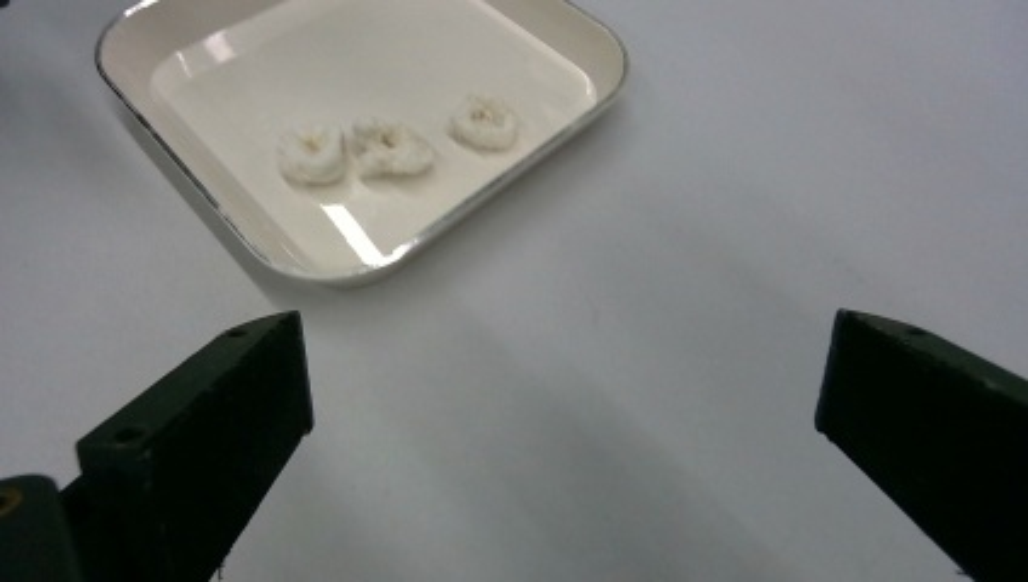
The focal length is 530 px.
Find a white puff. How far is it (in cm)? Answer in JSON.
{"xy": [483, 122], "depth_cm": 18.5}
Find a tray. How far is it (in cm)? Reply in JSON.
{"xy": [226, 71], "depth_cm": 20.3}
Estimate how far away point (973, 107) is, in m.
0.217
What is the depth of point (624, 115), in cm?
20.4
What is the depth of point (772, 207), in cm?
18.6
